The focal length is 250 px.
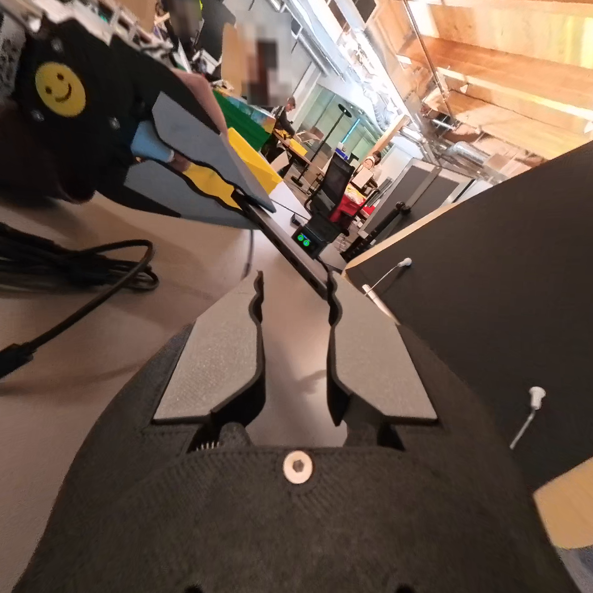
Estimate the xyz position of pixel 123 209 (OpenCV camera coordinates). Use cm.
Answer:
(-21.0, -10.6, 30.2)

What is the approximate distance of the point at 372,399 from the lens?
6.7 centimetres

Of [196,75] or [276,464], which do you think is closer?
[276,464]

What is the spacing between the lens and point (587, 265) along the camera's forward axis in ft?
0.948

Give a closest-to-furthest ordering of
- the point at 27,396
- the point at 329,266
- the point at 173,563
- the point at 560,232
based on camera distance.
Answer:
the point at 173,563 → the point at 27,396 → the point at 560,232 → the point at 329,266

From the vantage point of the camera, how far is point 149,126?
17.3cm

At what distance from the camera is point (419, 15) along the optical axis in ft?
13.666

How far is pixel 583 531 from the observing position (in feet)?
0.655

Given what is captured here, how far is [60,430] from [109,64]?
8.38 inches

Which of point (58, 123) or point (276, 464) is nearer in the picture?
point (276, 464)

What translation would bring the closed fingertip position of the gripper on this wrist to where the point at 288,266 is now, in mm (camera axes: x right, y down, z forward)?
(-15, -44, 338)

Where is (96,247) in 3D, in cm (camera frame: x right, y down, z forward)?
(-16.3, -4.0, 20.3)

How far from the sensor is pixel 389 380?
73 mm

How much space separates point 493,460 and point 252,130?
132.1 cm

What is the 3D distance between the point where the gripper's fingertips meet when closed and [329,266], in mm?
507

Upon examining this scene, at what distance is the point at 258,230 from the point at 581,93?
15.514 feet

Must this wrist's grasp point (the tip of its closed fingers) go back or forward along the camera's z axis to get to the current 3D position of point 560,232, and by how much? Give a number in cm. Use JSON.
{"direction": "forward", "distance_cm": 16.3}

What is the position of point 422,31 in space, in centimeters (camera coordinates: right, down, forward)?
(224.6, -470.8, 441.8)

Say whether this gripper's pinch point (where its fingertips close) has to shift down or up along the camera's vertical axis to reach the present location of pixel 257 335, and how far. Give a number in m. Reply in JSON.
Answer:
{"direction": "down", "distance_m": 0.029}

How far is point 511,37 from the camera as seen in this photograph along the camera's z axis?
327.9cm

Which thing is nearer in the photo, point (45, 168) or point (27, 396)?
point (27, 396)

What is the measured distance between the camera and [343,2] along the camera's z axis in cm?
359.6

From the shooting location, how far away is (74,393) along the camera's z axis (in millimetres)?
153

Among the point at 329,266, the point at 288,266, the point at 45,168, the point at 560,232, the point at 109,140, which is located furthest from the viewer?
the point at 329,266

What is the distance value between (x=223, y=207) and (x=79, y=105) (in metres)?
0.099

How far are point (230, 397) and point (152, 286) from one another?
8.57 inches

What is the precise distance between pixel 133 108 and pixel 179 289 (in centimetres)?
15.8
